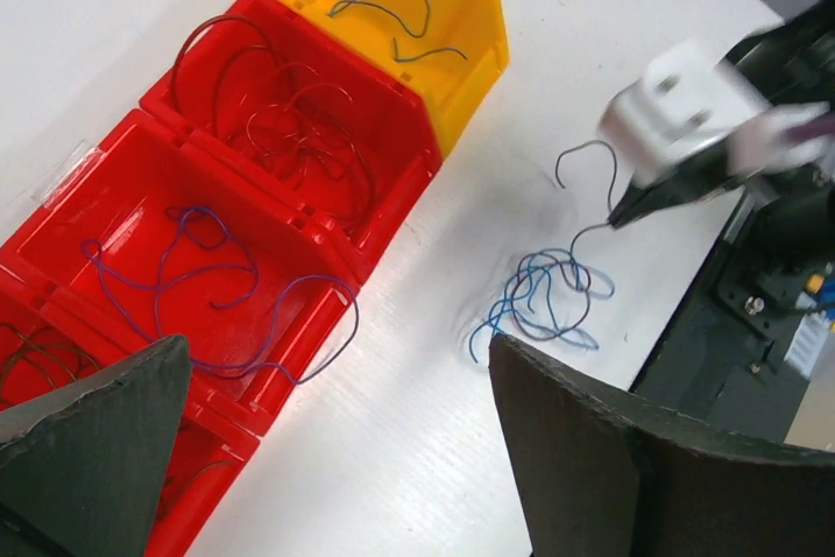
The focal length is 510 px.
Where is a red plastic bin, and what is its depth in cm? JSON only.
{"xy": [390, 128], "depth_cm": 37.6}
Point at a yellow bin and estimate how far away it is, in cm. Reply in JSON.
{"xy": [376, 28], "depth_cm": 44.2}
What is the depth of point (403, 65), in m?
0.440
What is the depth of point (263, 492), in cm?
34.3
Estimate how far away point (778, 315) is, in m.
0.452
